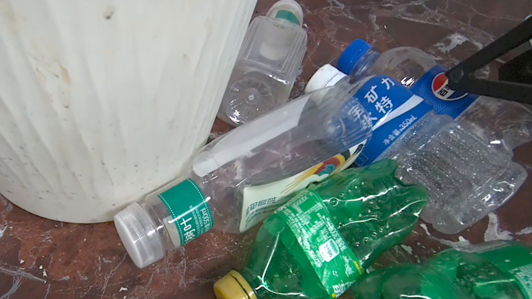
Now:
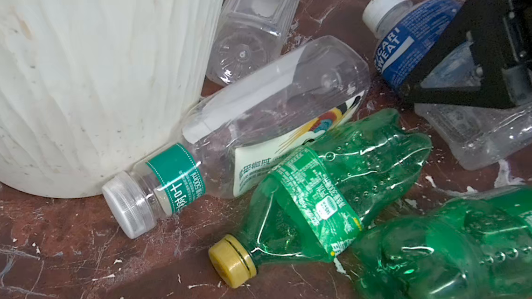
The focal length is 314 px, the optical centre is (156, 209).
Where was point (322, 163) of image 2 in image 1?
[325, 207]
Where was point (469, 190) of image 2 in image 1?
[461, 240]
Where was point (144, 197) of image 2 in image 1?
[155, 228]
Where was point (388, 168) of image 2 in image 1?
[387, 216]
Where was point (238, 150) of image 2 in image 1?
[246, 189]
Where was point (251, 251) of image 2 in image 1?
[255, 288]
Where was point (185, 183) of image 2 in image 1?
[195, 217]
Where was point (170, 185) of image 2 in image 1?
[180, 218]
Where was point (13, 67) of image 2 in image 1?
[48, 105]
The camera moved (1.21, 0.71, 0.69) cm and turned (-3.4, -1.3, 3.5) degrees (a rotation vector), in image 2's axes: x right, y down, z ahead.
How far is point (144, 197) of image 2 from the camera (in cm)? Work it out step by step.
Same point in image 1: (155, 228)
Lens distortion: small
Without the rotation = (155, 228) rotated by (3.4, 1.3, -3.5) degrees = (163, 209)
Disparity in x = 163 − 144 = 19 px
Pixels from centre = 163 − 156 = 7 px
Depth = (focal length × move right − pixels from centre × move ahead) ÷ disparity = (314 × 1.21 − 7 × 0.69) ÷ 19 = (379.94 − 4.83) ÷ 19 = 375.11 ÷ 19 = 19.7 cm
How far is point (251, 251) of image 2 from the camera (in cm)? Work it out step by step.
Same point in image 1: (255, 288)
Lens distortion: small
Without the rotation = (255, 288) rotated by (3.4, 1.3, -3.5) degrees = (266, 263)
Disparity in x = 266 − 251 = 15 px
Pixels from centre = 266 − 156 = 110 px
Depth = (focal length × move right − pixels from centre × move ahead) ÷ disparity = (314 × 1.21 − 110 × 0.69) ÷ 15 = (379.94 − 75.9) ÷ 15 = 304.04 ÷ 15 = 20.3 cm
